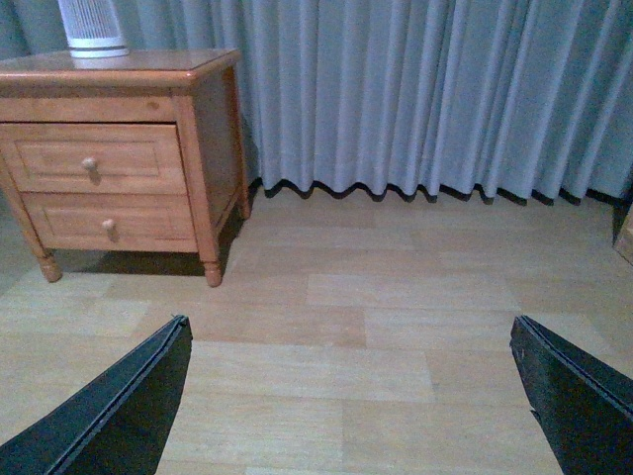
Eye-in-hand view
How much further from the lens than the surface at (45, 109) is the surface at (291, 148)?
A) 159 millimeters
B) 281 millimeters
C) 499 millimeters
C
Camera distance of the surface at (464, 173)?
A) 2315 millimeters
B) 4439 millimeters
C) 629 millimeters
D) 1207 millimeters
D
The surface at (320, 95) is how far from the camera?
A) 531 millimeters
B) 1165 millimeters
B
